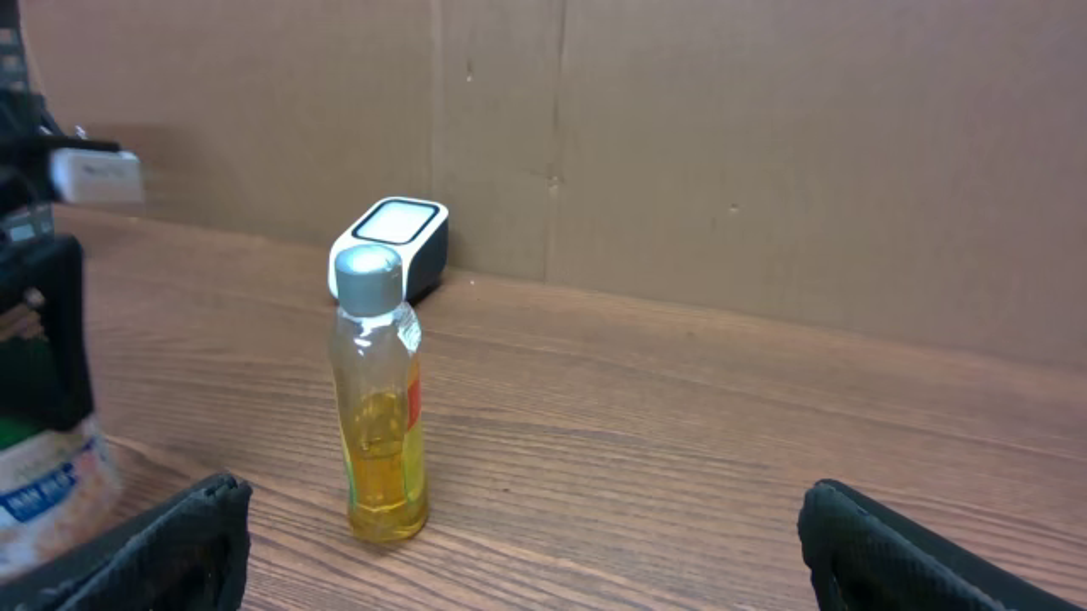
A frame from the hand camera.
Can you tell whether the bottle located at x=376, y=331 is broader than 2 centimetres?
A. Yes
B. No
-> A.
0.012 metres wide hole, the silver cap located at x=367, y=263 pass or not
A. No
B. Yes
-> A.
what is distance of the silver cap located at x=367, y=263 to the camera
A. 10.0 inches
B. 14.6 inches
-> A.
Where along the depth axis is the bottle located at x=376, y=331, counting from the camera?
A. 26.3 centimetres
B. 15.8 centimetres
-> A.
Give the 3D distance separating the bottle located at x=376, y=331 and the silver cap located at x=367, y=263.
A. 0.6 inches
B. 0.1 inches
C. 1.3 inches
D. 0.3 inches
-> C.
